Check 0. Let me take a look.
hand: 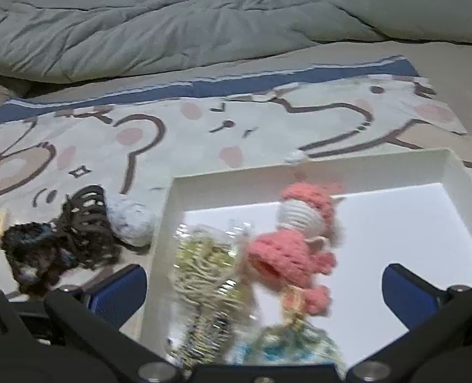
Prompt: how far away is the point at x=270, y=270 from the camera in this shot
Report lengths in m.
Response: 0.311 metres

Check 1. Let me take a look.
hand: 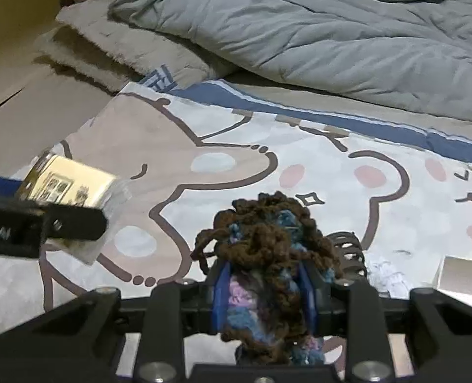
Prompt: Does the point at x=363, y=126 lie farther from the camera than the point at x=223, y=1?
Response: No

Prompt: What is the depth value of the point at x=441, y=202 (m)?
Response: 0.418 metres

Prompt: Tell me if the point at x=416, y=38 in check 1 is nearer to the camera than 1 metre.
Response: Yes

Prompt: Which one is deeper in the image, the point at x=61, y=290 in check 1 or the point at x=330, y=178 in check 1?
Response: The point at x=330, y=178 in check 1

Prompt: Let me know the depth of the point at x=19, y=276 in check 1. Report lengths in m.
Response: 0.376 metres

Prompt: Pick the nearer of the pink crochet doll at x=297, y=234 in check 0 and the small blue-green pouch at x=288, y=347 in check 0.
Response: The small blue-green pouch

